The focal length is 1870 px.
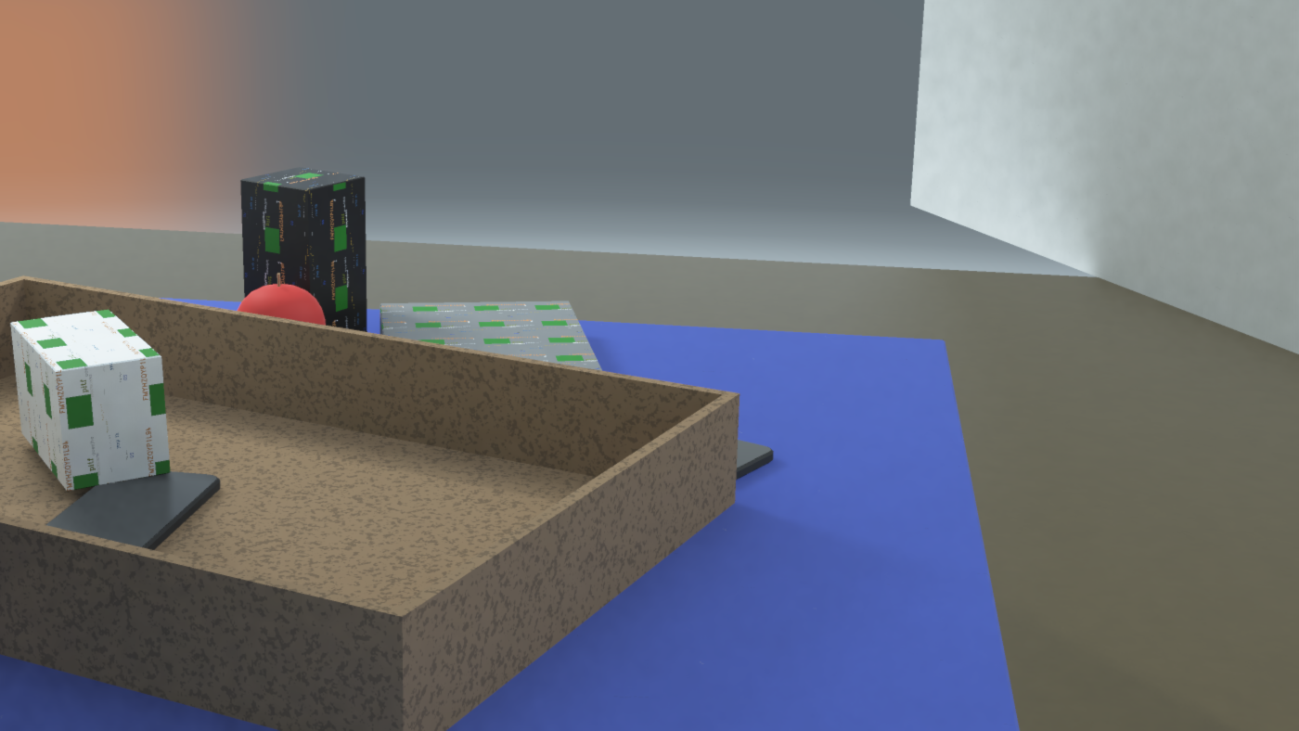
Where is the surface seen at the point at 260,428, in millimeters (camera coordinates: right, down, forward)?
(-278, 45, 1336)

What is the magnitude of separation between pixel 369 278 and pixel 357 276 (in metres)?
3.942

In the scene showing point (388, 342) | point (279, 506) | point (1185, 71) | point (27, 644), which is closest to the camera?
point (27, 644)

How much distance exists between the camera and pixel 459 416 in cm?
129.4

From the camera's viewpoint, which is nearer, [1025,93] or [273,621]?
[273,621]

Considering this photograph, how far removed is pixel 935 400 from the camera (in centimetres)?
145.8

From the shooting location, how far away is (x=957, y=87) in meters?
6.380

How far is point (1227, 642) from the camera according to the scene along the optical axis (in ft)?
10.420

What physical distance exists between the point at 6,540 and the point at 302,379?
40.5 centimetres

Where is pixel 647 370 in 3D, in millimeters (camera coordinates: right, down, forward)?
(-2, 4, 1513)

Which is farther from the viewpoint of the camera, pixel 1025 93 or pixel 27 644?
pixel 1025 93

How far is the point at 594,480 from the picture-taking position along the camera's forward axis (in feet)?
3.415

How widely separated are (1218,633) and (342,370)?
2276 millimetres

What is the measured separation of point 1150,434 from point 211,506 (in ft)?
11.095

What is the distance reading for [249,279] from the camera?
1537 mm

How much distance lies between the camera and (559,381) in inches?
49.29

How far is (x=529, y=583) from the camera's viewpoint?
3.184 feet
